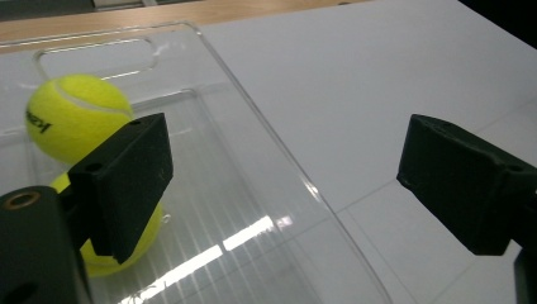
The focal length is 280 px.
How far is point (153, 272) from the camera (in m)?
0.180
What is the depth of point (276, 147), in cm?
17.4
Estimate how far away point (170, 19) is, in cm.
40.4
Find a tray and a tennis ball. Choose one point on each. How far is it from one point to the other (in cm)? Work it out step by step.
Tray: at (252, 237), depth ~ 20.7 cm
Tennis ball: at (79, 110), depth ~ 17.6 cm
Offset across the image ~ 14.3 cm
Depth offset = 20.7 - 17.6 = 3.1 cm
Straight-line distance = sqrt(offset across the image**2 + depth offset**2) = sqrt(14.3**2 + 3.1**2) = 14.6 cm
